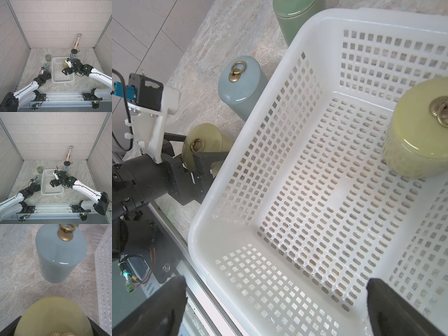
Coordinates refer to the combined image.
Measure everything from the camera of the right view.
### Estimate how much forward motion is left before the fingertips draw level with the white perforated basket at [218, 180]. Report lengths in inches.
6.5 inches in the pointing direction.

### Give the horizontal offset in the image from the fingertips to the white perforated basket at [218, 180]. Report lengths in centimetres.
Around 8.2 centimetres to the left.

